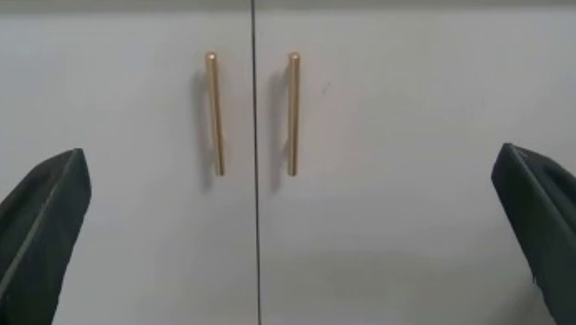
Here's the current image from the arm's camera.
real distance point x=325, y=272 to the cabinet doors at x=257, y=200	17.1 centimetres.
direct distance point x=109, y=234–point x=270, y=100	29.5 centimetres.
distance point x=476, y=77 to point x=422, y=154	11.0 centimetres.
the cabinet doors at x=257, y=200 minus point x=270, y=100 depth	9.2 centimetres.
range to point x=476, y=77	59.2 centimetres.
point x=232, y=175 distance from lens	66.2 centimetres.
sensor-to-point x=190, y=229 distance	71.4 centimetres.
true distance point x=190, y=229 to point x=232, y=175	10.8 centimetres.
